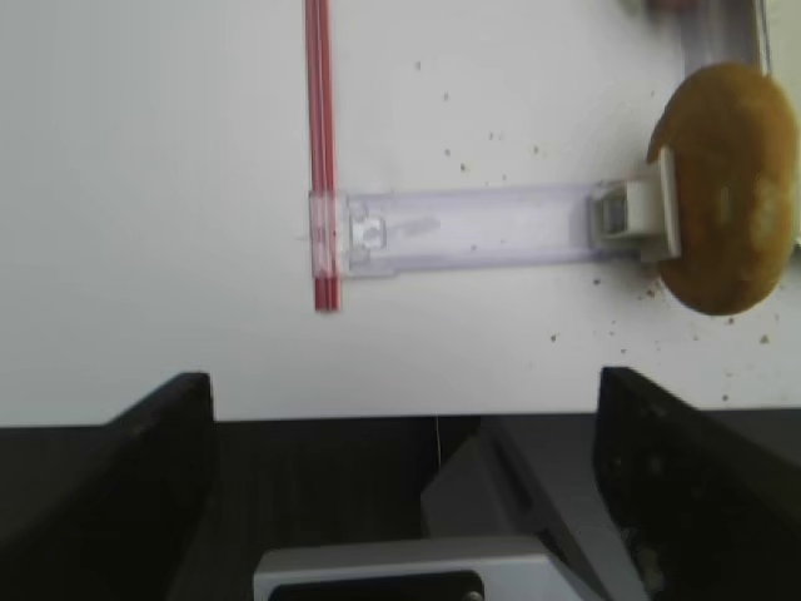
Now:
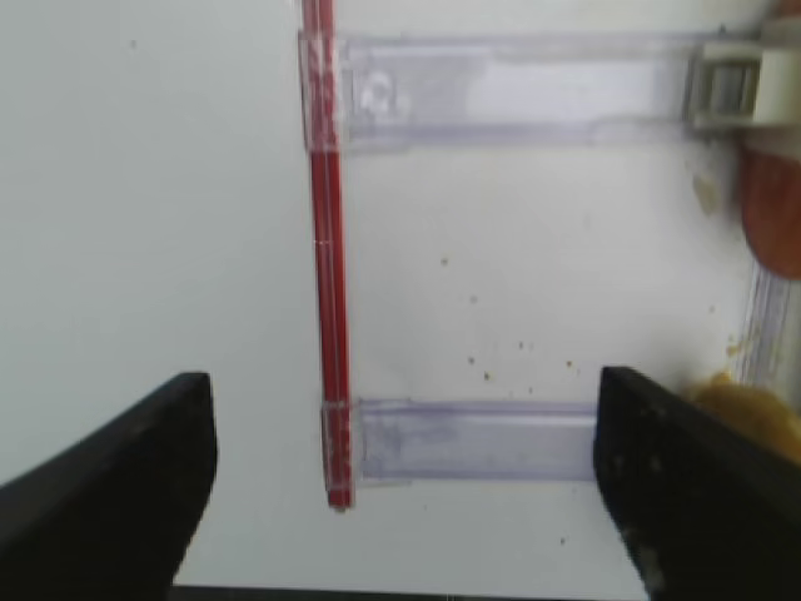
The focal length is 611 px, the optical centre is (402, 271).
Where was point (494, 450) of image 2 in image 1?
[474, 244]
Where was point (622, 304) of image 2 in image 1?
[575, 93]
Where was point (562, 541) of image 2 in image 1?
[549, 346]
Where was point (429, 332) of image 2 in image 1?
[409, 127]
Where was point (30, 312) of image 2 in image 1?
[49, 121]
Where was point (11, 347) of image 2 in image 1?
[24, 156]
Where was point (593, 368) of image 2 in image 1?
[557, 155]
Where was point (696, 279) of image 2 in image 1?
[633, 68]
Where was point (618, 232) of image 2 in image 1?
[563, 30]
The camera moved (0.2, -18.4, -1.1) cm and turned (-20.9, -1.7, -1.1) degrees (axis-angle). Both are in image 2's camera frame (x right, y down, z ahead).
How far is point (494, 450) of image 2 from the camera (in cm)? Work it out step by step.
Match in image 1: (474, 244)
Lens distortion: small
With the camera's turn undone = (474, 244) rotated by (20.9, 1.7, 1.1) degrees = (503, 7)
Parallax in y = 7 − 450 = -443 px
Pixels from centre = 7 − 271 = -264 px
Depth = (focal length × move down − pixels from centre × move ahead) ÷ parallax = (611 × (-18.4) − (-264) × (-1.1)) ÷ (-443) = (-11242.4 − 290.4) ÷ (-443) = -11532.8 ÷ (-443) = 26.0 cm
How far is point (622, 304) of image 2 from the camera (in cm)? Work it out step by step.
Match in image 1: (575, 93)
Lens distortion: small
With the camera's turn undone = (575, 93) rotated by (20.9, 1.7, 1.1) degrees = (639, -191)
Parallax in y = -191 − 304 = -495 px
Pixels from centre = -191 − 271 = -462 px
Depth = (focal length × move down − pixels from centre × move ahead) ÷ parallax = (611 × (-18.4) − (-462) × (-1.1)) ÷ (-495) = (-11242.4 − 508.2) ÷ (-495) = -11750.6 ÷ (-495) = 23.7 cm
